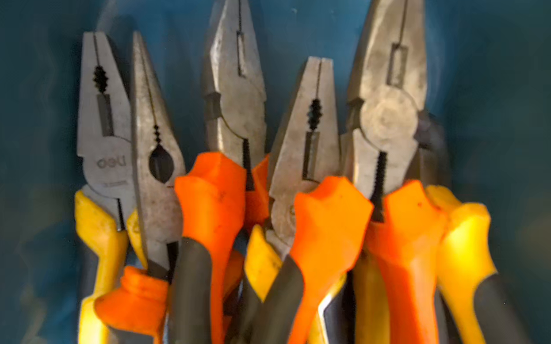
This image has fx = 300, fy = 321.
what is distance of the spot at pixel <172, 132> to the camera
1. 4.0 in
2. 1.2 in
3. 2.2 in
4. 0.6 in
1
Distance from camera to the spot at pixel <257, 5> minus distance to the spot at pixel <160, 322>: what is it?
1.0 in
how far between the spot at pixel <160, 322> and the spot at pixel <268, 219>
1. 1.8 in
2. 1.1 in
1
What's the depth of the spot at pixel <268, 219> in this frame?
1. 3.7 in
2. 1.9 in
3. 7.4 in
1
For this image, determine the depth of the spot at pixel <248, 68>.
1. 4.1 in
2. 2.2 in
1
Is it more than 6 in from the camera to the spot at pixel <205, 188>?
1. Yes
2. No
2
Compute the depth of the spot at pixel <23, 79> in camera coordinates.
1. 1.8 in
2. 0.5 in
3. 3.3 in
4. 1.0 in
3
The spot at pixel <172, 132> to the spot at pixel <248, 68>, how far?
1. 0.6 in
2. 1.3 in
2
